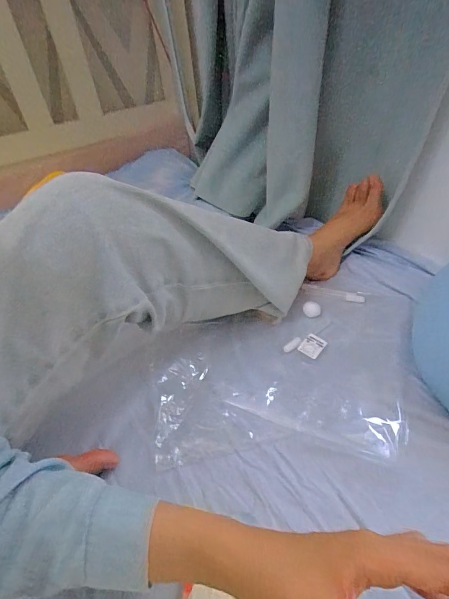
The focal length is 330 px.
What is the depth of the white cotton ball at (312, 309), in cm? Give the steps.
Edge pixels: (302, 309), (321, 309)
True size ≈ 3.3 cm
Apparent size = 321 − 302 = 19 px
Depth = focal length × true size ÷ apparent size = 330 × 3.3 ÷ 19 = 57.3 cm
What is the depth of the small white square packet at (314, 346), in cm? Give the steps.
Edge pixels: (318, 337), (305, 356)
True size ≈ 3.5 cm
Apparent size = √((318 − 305)² + (356 − 337)²) = 23 px
Depth = focal length × true size ÷ apparent size = 330 × 3.5 ÷ 23 = 50.2 cm
